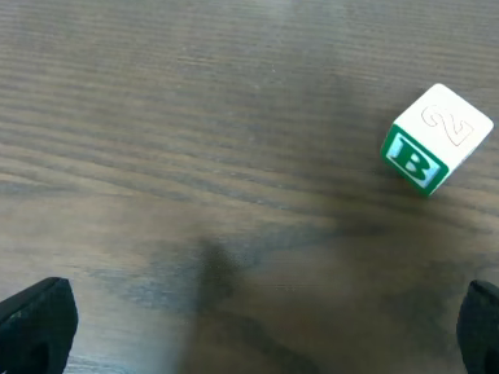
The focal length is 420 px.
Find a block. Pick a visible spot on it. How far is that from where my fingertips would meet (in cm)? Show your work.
Where the fingertips would meet: pixel (259, 302), depth ≈ 9.5 cm
Block: pixel (437, 132), depth ≈ 17.1 cm
Ahead = object depth - fingertip depth = 17.1 - 9.5 = 7.6 cm
Right of the fingertips ≈ 7.2 cm
Down from the fingertips ≈ -4.2 cm
Straight-line distance = √(ahead² + right² + down²) = √(7.6² + 7.2² + (-4.2)²) = 11.3 cm
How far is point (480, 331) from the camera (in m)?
0.09
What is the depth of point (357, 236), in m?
0.18
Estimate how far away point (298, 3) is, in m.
0.24
